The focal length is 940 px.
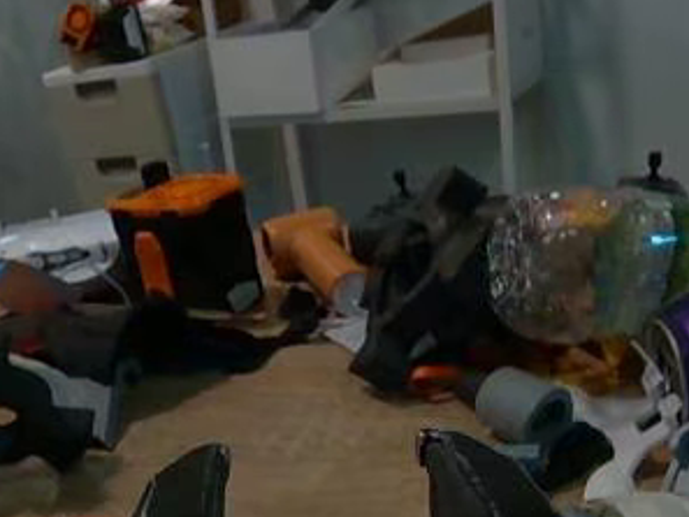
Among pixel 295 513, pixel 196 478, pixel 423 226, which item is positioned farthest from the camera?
pixel 423 226

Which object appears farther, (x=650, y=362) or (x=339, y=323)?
(x=339, y=323)

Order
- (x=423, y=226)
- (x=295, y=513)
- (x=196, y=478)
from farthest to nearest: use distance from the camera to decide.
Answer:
(x=423, y=226), (x=295, y=513), (x=196, y=478)

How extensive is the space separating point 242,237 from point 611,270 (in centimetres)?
27.0

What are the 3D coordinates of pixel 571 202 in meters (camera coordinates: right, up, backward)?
(0.095, 0.023, -0.410)

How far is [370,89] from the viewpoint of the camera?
5.665 ft

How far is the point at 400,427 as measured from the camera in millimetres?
455

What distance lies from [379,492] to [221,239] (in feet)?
0.789

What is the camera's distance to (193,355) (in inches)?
21.58

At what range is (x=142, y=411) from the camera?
512mm

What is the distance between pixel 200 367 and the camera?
55.2 cm

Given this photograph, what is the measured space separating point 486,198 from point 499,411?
0.415 feet

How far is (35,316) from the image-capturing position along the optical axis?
23.52 inches

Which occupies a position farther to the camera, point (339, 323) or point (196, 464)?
point (339, 323)

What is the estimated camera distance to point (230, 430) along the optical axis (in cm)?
47.7

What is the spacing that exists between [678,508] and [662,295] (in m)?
0.135

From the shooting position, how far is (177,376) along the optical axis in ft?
1.800

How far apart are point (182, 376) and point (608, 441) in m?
0.252

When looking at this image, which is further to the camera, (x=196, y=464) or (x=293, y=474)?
(x=293, y=474)

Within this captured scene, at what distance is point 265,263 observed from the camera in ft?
2.279

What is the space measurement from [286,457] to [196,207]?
192 mm

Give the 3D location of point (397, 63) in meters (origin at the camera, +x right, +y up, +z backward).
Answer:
(0.087, 0.331, -1.651)

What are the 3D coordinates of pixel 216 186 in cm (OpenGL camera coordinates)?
(-8.2, 4.5, -59.8)
